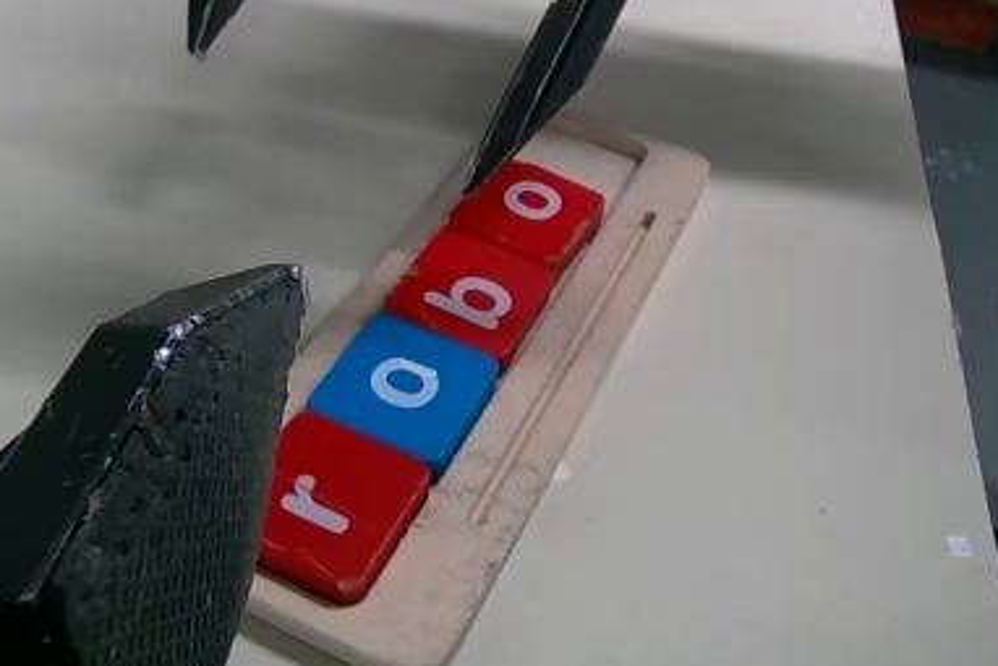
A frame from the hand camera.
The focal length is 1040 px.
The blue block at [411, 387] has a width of 3.4 centimeters.
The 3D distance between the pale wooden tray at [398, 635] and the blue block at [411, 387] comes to 5.5 centimeters.
